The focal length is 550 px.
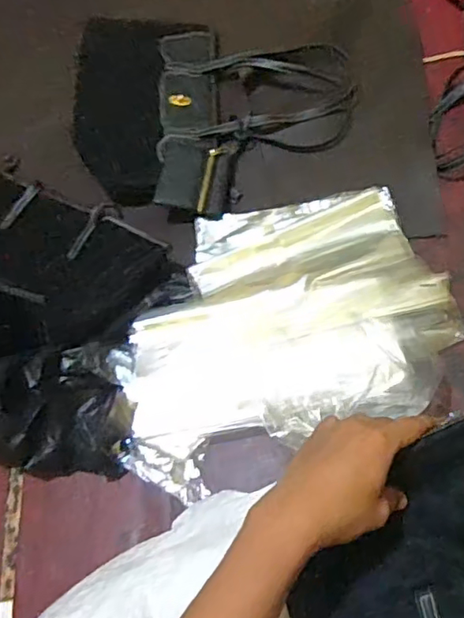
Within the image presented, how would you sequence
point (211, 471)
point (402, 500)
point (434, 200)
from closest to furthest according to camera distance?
point (402, 500) < point (211, 471) < point (434, 200)

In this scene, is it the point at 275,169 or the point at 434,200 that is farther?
the point at 275,169

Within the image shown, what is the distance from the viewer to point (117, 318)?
0.81m

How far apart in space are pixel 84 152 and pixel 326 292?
0.49 metres

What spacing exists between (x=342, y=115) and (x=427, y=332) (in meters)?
0.42

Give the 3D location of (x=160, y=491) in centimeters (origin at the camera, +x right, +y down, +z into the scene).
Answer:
(-8.8, 24.3, 75.9)

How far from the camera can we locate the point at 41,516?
759 millimetres

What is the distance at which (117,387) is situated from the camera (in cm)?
78.0

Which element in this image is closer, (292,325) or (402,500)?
(402,500)

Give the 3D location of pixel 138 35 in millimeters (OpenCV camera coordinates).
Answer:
(-161, -504, 1079)

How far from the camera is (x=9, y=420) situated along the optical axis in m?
0.77

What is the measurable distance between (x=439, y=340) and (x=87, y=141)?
2.175ft

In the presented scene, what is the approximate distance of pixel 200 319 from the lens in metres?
0.79

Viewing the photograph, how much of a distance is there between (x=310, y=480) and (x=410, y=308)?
17.18 inches

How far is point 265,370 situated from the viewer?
72.7 centimetres

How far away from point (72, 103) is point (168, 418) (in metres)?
0.59

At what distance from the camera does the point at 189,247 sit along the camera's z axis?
882mm

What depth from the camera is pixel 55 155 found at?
3.277ft

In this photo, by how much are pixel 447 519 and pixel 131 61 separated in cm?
94.8

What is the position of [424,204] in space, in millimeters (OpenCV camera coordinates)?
(308, -166, 839)

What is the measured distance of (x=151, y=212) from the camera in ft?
2.95

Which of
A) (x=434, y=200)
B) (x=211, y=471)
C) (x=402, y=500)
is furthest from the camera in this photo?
(x=434, y=200)
